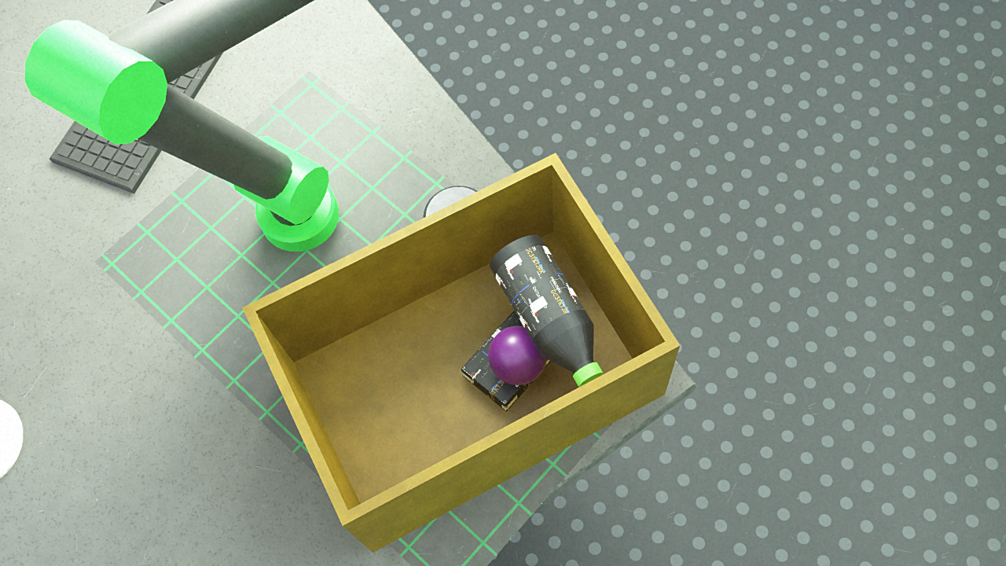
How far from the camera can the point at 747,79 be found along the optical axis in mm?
2311

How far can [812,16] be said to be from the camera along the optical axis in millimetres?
2369

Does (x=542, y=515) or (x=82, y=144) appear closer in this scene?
(x=82, y=144)

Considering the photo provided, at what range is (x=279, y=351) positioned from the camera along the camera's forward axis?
111.4 cm

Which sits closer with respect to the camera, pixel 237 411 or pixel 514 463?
pixel 514 463

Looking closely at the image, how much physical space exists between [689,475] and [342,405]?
964mm

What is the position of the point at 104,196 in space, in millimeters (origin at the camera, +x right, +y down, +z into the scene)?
(-525, -114, 1341)

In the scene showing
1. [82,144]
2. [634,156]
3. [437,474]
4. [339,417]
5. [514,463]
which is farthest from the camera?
[634,156]

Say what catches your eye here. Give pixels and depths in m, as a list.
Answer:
- bottle (547, 306): 1.091 m

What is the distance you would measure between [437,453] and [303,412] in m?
0.196

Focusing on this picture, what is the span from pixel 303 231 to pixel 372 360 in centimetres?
18.5

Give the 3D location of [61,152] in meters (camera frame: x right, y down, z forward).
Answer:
(-0.585, -0.173, 1.351)

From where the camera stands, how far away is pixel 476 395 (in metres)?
1.201

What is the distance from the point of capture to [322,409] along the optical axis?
1205 millimetres

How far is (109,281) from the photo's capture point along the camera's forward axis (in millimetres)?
1290

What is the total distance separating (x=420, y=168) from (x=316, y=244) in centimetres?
16.9

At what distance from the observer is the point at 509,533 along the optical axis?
113.9cm

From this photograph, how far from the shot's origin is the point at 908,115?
7.387 feet
